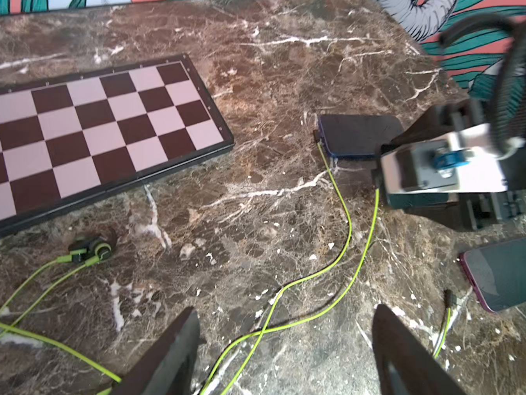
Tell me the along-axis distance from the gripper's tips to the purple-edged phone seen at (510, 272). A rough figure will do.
About 20 cm along the axis.
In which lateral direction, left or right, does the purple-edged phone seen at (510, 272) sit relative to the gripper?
Right, judging by the image.
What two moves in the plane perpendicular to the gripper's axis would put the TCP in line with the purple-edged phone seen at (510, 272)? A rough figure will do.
Move 31 cm right and 19 cm down.
